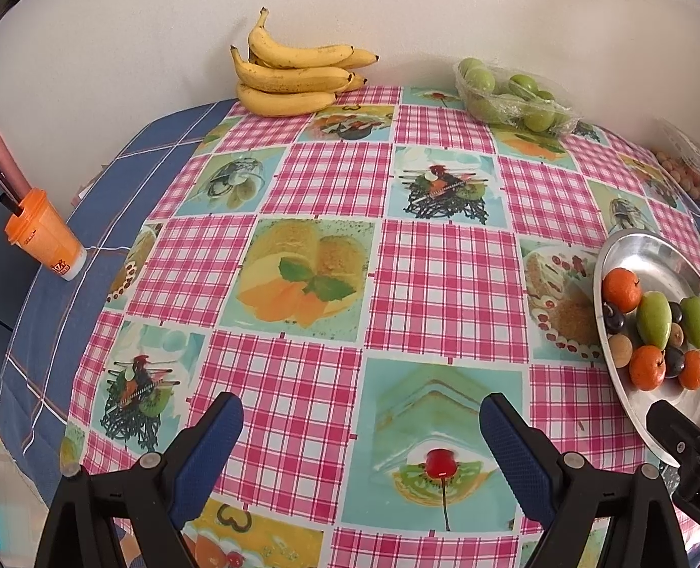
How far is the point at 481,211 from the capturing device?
27.3cm

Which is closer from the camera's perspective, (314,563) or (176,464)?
(176,464)

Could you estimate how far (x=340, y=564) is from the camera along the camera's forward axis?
0.437 ft

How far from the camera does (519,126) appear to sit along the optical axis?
34.9cm

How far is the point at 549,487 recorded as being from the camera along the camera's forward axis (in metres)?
0.052

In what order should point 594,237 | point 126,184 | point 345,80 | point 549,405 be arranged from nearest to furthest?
point 549,405
point 594,237
point 345,80
point 126,184

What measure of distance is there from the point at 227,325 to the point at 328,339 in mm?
85

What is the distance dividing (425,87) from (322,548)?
59.4 cm

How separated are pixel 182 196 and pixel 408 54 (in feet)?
1.325

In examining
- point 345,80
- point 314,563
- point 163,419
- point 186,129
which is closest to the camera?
point 314,563

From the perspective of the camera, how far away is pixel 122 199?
374 mm

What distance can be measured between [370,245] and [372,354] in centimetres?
9.6

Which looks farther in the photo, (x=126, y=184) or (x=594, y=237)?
(x=126, y=184)

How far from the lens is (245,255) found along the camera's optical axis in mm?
273

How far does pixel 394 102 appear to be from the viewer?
0.410 meters

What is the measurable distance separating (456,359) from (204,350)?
19.3cm

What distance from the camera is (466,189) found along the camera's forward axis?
0.954 ft

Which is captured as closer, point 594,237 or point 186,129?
point 594,237

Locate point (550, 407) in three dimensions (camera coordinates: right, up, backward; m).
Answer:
(0.142, -0.085, -0.172)

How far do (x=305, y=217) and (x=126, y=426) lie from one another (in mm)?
252

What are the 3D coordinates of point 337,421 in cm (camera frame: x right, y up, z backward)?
(-0.8, -8.9, -18.8)

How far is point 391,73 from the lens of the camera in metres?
0.429

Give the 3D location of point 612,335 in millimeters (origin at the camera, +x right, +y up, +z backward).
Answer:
(207, -36, -177)
